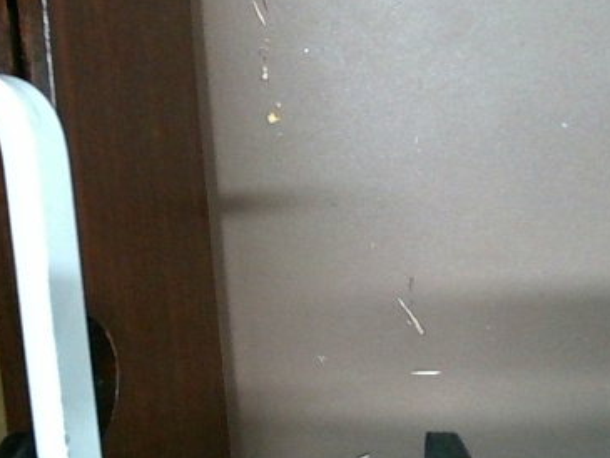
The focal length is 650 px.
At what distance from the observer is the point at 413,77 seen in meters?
0.256

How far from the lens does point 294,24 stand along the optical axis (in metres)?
0.265

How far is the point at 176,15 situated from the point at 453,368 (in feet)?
0.592

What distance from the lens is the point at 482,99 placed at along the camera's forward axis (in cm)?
25.1

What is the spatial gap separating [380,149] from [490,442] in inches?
4.95

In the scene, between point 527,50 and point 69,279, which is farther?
point 527,50

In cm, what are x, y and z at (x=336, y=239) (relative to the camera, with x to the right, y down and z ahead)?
(1.3, 0.4, 27.1)

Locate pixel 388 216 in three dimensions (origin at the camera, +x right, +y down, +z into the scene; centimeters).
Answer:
(3.4, -0.5, 26.5)

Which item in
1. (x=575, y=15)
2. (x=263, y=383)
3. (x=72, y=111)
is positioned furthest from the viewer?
(x=263, y=383)

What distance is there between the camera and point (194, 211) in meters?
0.262

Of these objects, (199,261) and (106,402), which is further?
(199,261)

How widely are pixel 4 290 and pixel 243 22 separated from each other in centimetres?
16.2

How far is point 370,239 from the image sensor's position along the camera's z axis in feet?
0.879

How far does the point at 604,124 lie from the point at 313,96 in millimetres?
111

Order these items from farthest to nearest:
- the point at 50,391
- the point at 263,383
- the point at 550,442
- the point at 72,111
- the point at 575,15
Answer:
the point at 263,383, the point at 550,442, the point at 575,15, the point at 72,111, the point at 50,391

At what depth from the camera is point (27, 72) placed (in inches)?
6.58

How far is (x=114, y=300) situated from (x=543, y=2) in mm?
187

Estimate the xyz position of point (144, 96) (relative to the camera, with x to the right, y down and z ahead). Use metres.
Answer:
(-0.056, -0.047, 0.223)

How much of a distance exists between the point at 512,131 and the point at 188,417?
164 millimetres

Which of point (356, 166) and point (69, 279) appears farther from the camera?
point (356, 166)

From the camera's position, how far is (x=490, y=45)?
0.812ft

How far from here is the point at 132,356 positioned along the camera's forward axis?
0.206 m

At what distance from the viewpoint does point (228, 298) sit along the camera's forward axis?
287 millimetres
